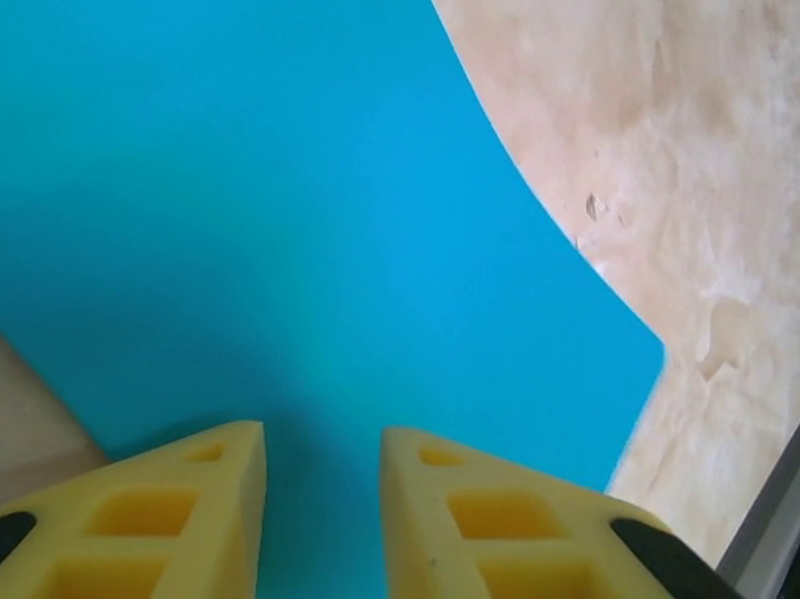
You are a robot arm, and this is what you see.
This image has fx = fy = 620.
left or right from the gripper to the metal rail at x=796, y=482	right
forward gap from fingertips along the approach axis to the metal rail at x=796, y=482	122 mm
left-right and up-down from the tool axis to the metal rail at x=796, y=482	right by 207 mm, down by 144 mm
